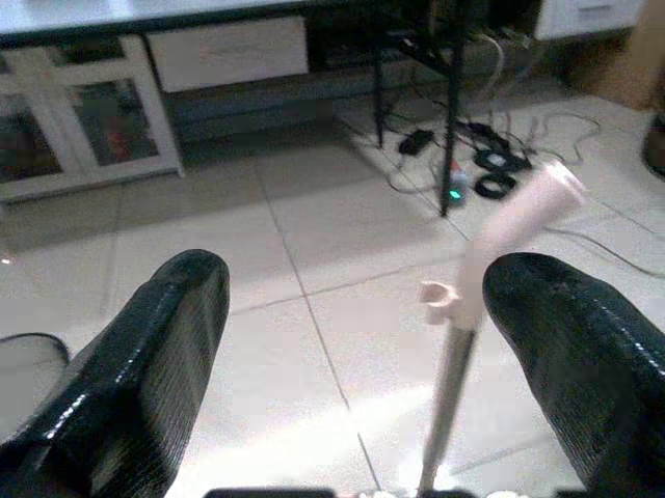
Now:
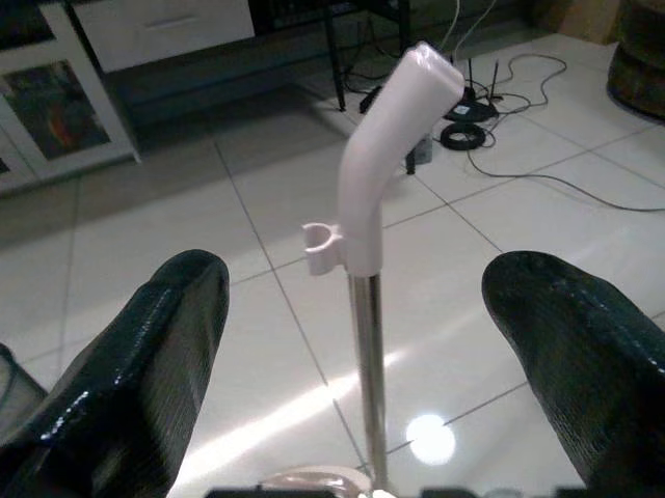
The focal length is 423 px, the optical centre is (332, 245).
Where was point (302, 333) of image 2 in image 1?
[329, 360]
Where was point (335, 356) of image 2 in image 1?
[359, 383]
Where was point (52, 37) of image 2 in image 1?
[123, 56]
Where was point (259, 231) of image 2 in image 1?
[293, 256]
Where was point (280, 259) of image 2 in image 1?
[312, 286]
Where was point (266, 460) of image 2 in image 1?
[286, 480]
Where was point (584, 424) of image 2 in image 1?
on the gripper
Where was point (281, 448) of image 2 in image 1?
[301, 470]
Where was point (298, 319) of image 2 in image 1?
[326, 345]
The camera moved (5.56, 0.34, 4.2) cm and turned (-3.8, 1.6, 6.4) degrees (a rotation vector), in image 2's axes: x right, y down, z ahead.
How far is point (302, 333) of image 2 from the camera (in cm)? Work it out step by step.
In image 1: (329, 360)
Lens distortion: small
Without the rotation = (329, 360) rotated by (3.8, -1.6, -6.4) degrees = (328, 331)
Parallax in x = 328 - 302 = 26 px
Pixels from centre = 328 - 332 = -4 px
Depth = (focal length × move right - pixels from centre × move ahead) / parallax = (423 × 5.56 - (-4) × 4.2) / 26 = (2351.88 - (-16.8)) / 26 = 2368.68 / 26 = 91.1 cm
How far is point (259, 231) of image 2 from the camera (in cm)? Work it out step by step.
In image 1: (293, 256)
Lens distortion: small
Without the rotation = (293, 256) rotated by (3.8, -1.6, -6.4) degrees = (281, 233)
Parallax in x = 281 - 259 = 22 px
Pixels from centre = 281 - 332 = -51 px
Depth = (focal length × move right - pixels from centre × move ahead) / parallax = (423 × 5.56 - (-51) × 4.2) / 22 = (2351.88 - (-214.2)) / 22 = 2566.08 / 22 = 116.6 cm
